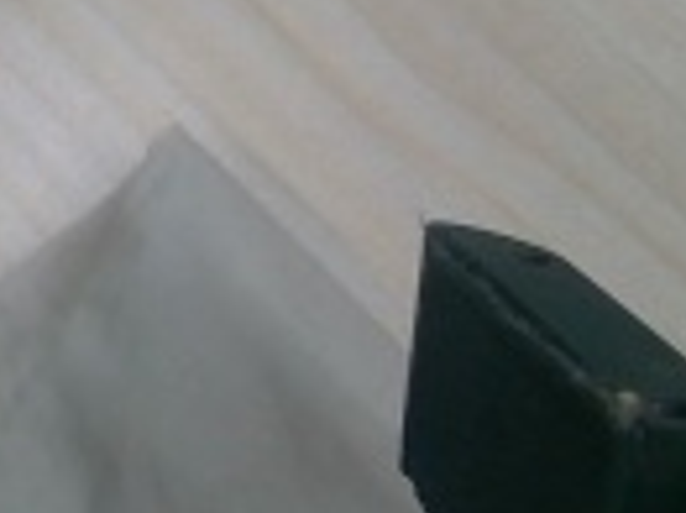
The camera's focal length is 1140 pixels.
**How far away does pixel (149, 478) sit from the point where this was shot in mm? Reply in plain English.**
Pixel (149, 478) sits about 152 mm away.

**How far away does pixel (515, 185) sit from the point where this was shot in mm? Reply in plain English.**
Pixel (515, 185) sits about 175 mm away.

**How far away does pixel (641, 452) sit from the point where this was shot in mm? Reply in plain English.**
Pixel (641, 452) sits about 77 mm away.

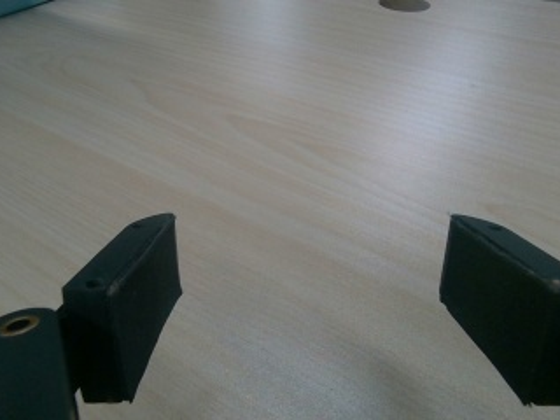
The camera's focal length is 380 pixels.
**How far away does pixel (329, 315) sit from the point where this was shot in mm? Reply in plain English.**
Pixel (329, 315) sits about 134 mm away.

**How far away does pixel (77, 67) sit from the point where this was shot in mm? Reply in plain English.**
Pixel (77, 67) sits about 274 mm away.

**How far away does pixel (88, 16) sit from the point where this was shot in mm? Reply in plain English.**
Pixel (88, 16) sits about 348 mm away.

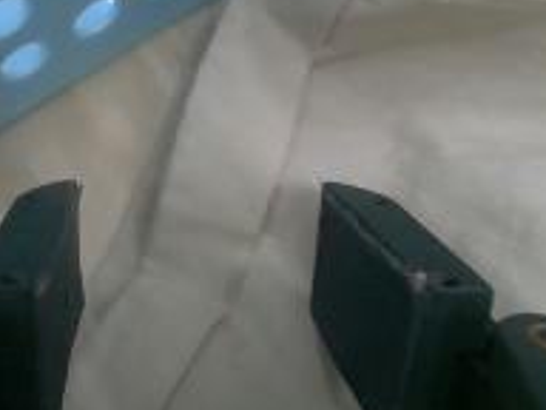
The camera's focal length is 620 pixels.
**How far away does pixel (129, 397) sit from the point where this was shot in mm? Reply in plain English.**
Pixel (129, 397) sits about 94 mm away.

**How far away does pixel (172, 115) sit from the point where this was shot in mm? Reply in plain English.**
Pixel (172, 115) sits about 126 mm away.

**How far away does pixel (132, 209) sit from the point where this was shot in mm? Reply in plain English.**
Pixel (132, 209) sits about 121 mm away.

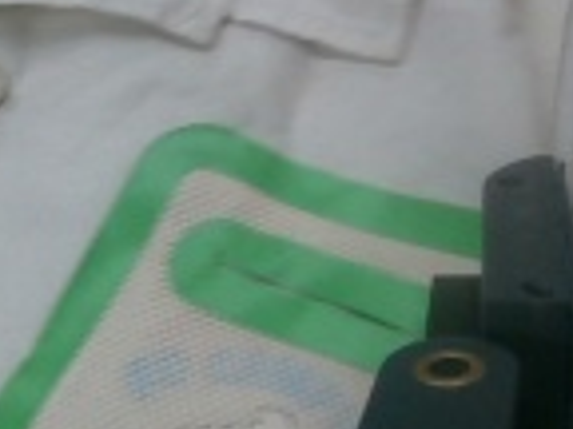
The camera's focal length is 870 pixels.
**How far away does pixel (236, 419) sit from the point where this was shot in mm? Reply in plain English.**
Pixel (236, 419) sits about 179 mm away.

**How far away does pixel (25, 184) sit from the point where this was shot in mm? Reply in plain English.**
Pixel (25, 184) sits about 213 mm away.

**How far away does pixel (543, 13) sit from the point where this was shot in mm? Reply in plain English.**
Pixel (543, 13) sits about 197 mm away.

